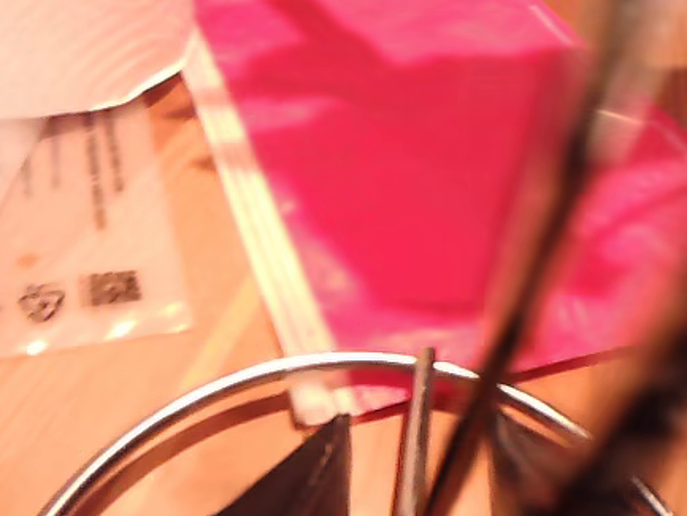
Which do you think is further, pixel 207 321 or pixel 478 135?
pixel 478 135

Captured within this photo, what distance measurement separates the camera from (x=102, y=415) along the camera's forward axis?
0.160 metres

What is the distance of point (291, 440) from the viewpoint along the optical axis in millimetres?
158

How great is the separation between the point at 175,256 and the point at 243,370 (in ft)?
0.166

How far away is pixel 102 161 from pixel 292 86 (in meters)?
0.074

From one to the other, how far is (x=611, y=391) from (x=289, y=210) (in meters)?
0.103

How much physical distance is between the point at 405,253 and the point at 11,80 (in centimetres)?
12.7

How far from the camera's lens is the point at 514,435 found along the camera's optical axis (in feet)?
0.379

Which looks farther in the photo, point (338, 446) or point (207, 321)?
point (207, 321)

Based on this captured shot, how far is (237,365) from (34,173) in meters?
0.094

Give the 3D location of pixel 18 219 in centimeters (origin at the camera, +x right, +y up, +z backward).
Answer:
(-8.8, 1.0, -20.3)

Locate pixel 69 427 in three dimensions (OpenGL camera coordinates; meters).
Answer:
(-0.058, -0.036, -0.157)

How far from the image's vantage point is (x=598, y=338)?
184 mm

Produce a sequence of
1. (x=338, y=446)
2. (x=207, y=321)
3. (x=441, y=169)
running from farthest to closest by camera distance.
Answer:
(x=441, y=169), (x=207, y=321), (x=338, y=446)

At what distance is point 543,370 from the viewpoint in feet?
0.580

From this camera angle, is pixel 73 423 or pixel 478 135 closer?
pixel 73 423

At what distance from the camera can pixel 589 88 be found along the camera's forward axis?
0.278 m

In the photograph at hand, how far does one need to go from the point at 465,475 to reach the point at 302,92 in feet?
0.514

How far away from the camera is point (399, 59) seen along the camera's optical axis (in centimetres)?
28.4

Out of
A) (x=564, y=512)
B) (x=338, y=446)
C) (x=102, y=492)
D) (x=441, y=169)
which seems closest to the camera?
(x=564, y=512)

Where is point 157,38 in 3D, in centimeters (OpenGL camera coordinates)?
(-6.1, 7.3, -24.7)

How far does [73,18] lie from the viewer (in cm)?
21.9

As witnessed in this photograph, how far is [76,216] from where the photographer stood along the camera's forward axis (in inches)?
8.11
